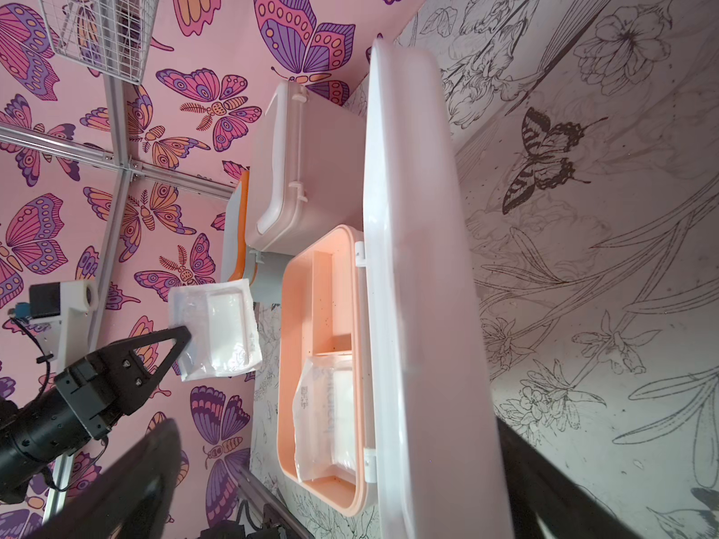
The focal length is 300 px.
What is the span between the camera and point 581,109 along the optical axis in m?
0.263

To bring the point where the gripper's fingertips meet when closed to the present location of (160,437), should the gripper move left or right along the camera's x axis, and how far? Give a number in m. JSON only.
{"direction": "left", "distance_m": 0.047}

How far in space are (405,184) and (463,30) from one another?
0.397m

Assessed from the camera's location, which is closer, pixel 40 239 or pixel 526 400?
pixel 526 400

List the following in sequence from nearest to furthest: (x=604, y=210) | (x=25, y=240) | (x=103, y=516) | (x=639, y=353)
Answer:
1. (x=103, y=516)
2. (x=639, y=353)
3. (x=604, y=210)
4. (x=25, y=240)

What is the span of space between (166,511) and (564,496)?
10.3 cm

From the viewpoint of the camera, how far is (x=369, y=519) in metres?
0.389

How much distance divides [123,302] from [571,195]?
2.951ft

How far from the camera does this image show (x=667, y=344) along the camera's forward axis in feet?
0.687

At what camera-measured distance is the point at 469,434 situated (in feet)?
0.220

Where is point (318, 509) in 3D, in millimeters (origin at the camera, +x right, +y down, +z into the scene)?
(-68, 355, 483)

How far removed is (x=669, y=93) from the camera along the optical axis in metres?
0.223

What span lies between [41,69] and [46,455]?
66.0 centimetres

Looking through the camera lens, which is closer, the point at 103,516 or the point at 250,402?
the point at 103,516

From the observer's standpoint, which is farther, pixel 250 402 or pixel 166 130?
pixel 250 402

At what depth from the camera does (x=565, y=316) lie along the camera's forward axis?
0.254 metres

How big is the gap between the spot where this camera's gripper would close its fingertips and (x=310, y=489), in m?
0.209

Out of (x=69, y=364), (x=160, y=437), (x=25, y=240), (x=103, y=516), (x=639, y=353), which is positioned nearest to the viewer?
(x=103, y=516)

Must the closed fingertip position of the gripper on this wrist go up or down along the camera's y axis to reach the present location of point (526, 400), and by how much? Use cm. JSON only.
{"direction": "down", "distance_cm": 5.1}

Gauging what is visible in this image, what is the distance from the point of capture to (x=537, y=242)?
0.276 metres

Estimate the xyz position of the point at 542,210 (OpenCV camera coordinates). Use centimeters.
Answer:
(15.3, -4.7, 27.6)

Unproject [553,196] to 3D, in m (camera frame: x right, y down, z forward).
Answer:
(0.159, -0.057, 0.271)

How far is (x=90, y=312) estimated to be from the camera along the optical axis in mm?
292

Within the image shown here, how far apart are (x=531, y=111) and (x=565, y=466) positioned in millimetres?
275

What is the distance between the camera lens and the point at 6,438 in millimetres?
235

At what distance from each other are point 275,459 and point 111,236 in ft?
2.118

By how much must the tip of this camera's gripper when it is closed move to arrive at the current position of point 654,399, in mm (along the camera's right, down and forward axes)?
(190, 26, 115)
